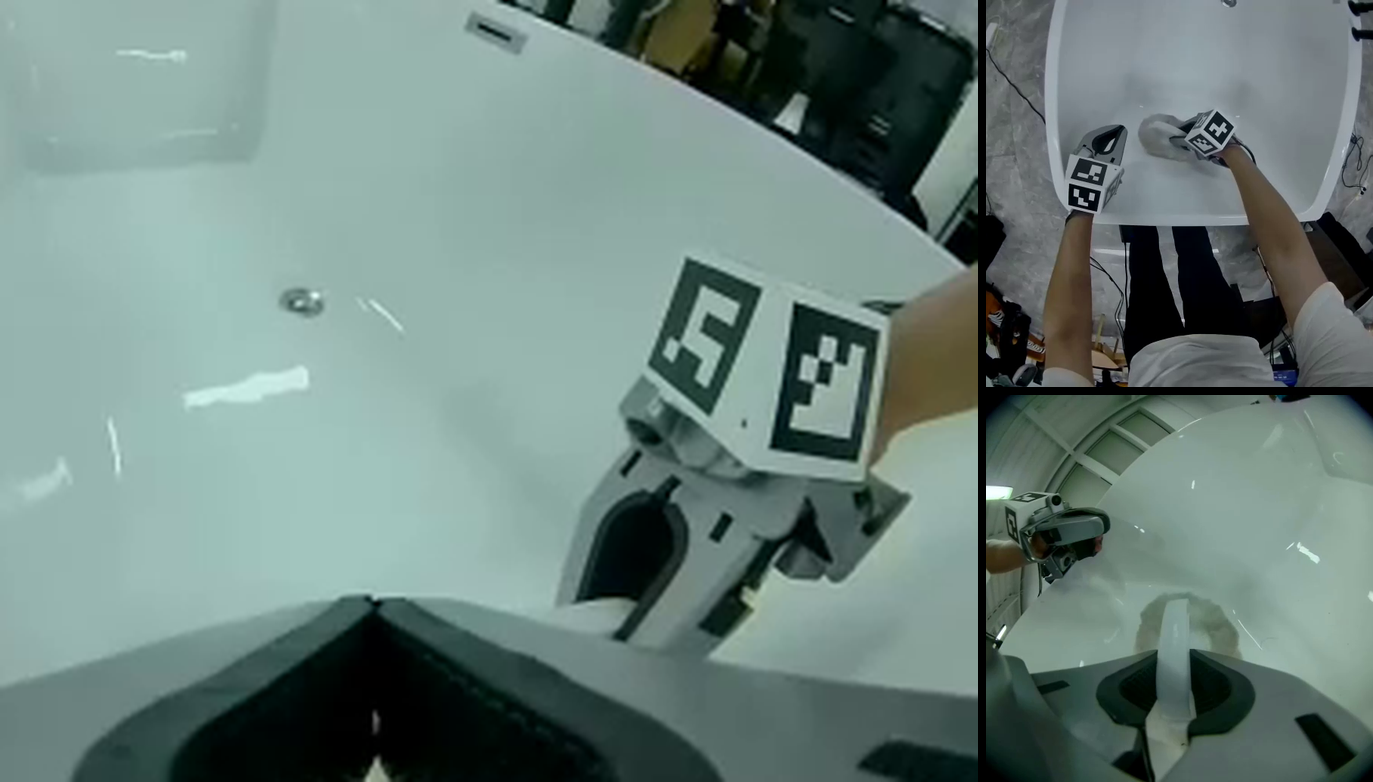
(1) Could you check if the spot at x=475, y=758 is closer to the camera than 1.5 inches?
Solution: no
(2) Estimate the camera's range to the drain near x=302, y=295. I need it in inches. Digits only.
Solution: 29.8
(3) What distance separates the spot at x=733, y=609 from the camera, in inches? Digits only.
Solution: 8.8
